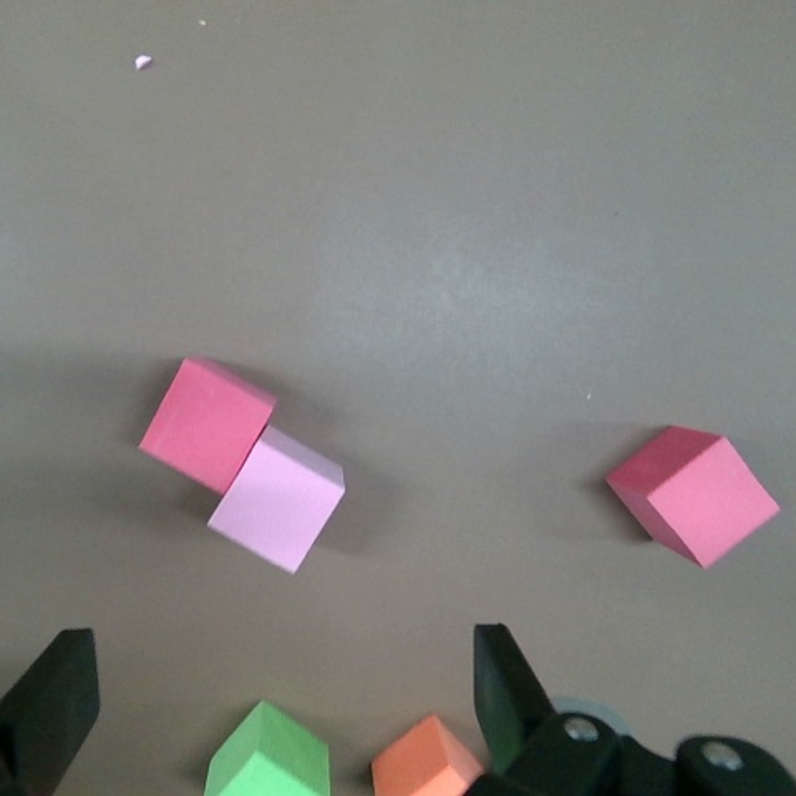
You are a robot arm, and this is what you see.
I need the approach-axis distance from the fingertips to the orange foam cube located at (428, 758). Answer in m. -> 0.231 m.
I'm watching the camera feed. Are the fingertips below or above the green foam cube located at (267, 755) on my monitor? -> Above.
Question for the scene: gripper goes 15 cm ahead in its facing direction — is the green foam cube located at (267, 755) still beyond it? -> Yes.
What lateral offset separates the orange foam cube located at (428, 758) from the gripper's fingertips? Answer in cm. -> 7.8 cm right.
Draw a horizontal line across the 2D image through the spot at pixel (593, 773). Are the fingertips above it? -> Yes.
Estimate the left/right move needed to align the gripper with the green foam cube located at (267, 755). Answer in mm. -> 26 mm left.
